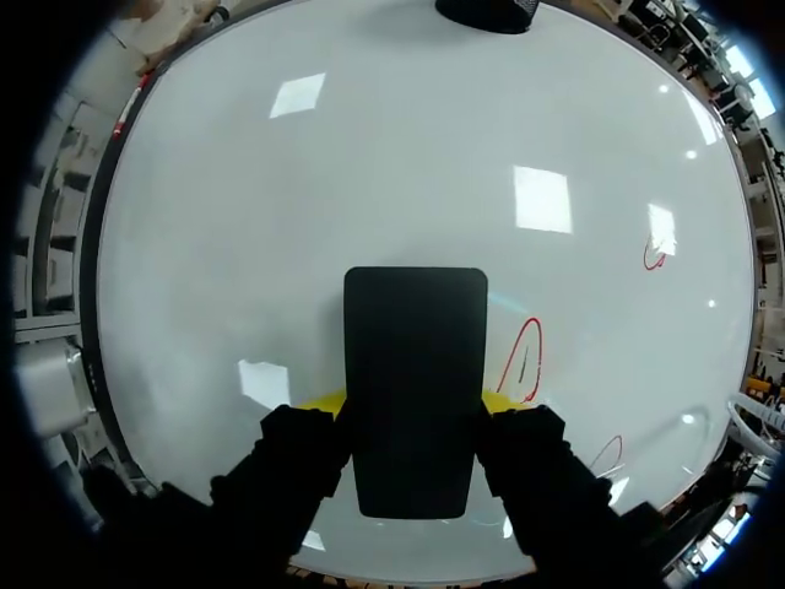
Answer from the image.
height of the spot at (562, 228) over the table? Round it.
Its height is 0.00 m.
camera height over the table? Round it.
It's 0.12 m up.
